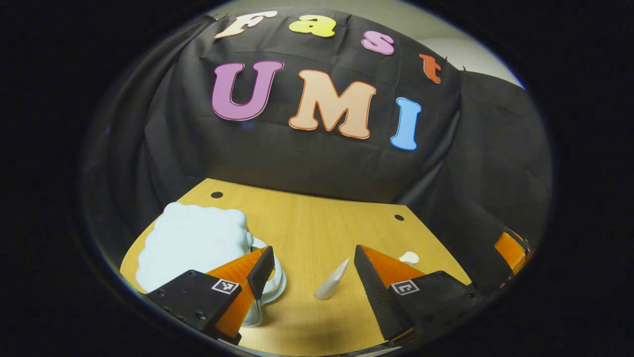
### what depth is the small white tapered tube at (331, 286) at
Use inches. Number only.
9.4

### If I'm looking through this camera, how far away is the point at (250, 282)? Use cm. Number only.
7.9

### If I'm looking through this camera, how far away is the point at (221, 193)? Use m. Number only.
0.593

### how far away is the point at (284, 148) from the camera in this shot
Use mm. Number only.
611

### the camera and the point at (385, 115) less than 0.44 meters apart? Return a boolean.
false

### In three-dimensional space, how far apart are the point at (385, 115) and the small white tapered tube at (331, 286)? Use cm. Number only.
70.5

